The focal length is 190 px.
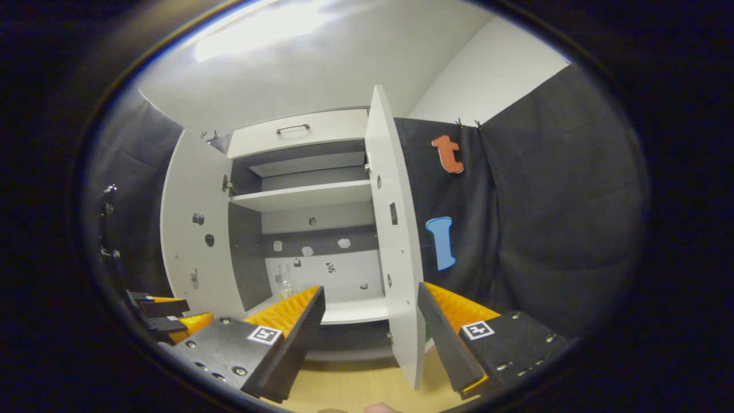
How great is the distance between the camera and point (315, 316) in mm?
113

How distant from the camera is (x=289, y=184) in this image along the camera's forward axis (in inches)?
29.52

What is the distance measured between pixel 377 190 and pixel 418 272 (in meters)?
0.262

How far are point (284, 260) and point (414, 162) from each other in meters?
0.851

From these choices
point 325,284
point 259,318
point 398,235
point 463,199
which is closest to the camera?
point 259,318

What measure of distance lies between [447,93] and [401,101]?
2.483 feet

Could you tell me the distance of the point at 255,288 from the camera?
1.797ft

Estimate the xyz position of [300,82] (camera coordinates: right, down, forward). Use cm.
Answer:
(-71.4, -154.4, 139.9)

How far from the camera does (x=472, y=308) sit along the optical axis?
3.56 inches

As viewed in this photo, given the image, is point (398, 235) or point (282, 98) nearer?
point (398, 235)

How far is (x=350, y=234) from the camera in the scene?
2.540 feet

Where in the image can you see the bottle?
(284,282)

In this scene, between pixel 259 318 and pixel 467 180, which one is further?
pixel 467 180

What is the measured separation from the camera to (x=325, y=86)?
1549 millimetres

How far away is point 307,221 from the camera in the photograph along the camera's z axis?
29.78 inches

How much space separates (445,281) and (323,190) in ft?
2.579

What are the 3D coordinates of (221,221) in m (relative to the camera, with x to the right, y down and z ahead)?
(-0.432, 0.036, 0.416)

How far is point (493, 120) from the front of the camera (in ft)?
2.907
